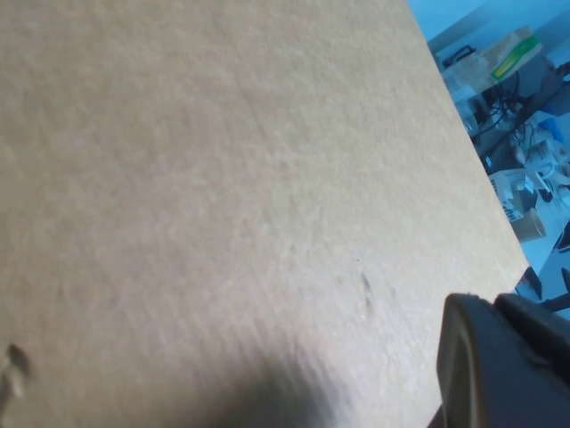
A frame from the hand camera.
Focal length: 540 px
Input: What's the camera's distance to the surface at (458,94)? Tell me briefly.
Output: Approximately 117.2 cm.
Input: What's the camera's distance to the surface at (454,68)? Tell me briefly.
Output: Approximately 116.3 cm.
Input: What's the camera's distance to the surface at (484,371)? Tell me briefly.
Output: Approximately 8.3 cm.
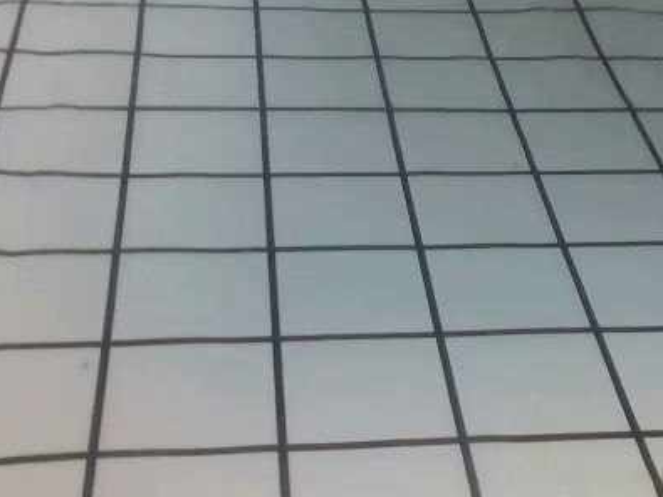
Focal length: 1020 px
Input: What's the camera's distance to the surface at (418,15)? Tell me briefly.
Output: Approximately 44.7 cm.
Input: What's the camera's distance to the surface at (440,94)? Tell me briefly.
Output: Approximately 39.9 cm.
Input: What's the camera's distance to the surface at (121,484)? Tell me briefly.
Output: Approximately 25.5 cm.
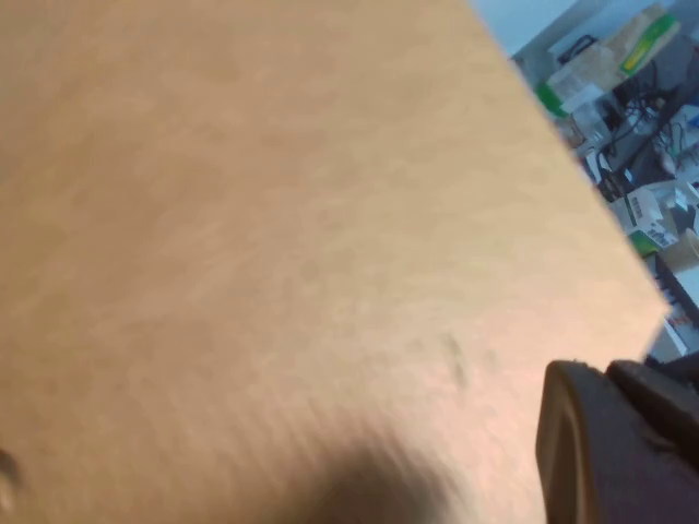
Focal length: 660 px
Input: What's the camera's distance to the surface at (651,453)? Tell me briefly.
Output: Approximately 8.4 cm.
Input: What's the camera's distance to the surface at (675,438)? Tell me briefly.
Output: Approximately 8.8 cm.
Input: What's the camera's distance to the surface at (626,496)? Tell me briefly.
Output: Approximately 7.4 cm.
